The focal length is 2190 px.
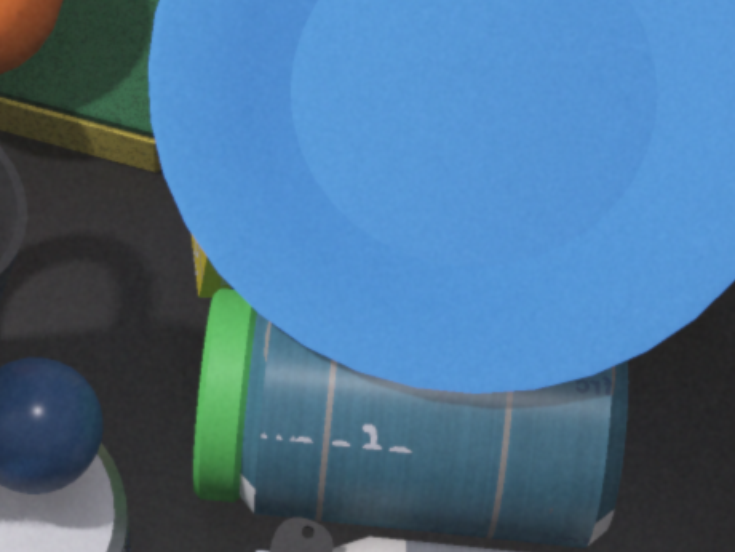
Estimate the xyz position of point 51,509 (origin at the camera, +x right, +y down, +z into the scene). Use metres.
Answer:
(-0.100, 0.074, 0.691)

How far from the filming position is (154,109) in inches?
27.18

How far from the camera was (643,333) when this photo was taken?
67.3 centimetres

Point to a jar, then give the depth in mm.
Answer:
(401,442), 675 mm

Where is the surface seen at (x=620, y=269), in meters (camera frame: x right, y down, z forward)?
(0.079, -0.002, 0.690)

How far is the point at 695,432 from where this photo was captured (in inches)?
29.74

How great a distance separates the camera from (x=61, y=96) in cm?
76.8

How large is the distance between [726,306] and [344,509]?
172 mm

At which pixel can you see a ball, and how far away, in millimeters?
[34,426], 660 millimeters

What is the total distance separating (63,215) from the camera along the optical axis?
2.561 ft

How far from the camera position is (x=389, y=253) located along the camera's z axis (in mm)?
698

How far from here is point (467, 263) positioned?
698 mm

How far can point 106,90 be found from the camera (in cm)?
77.0

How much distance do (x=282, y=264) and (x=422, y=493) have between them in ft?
0.274
